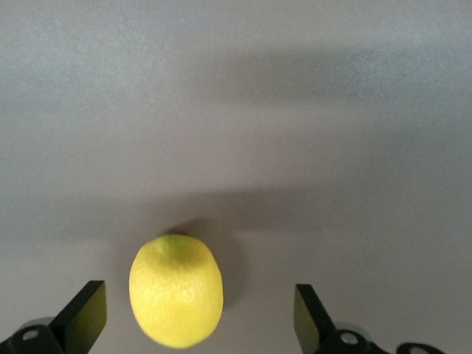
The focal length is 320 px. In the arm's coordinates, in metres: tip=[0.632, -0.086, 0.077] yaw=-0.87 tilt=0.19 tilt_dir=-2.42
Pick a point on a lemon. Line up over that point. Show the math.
Lemon: at (174, 282)
Where the gripper would land: (204, 258)
Offset right in the picture ≈ -0.017 m
Offset up in the picture ≈ -0.008 m
Picture right, in the arm's axes = (cos(yaw), sin(yaw)) = (cos(-0.87), sin(-0.87)) = (0.645, -0.764)
Picture up, in the arm's axes = (-sin(yaw), cos(yaw)) = (0.764, 0.645)
Move = offset right × picture right + offset up × picture up = -0.017 × (0.645, -0.764) + (-0.008) × (0.764, 0.645) = (-0.017, 0.008) m
Goal = tip + move = (0.632, -0.086) + (-0.017, 0.008) = (0.615, -0.078) m
Distance to move = √((-0.017)² + 0.008²) = 0.019 m
Lined up to begin with (within 0.02 m)? 0.019 < 0.02, so yes
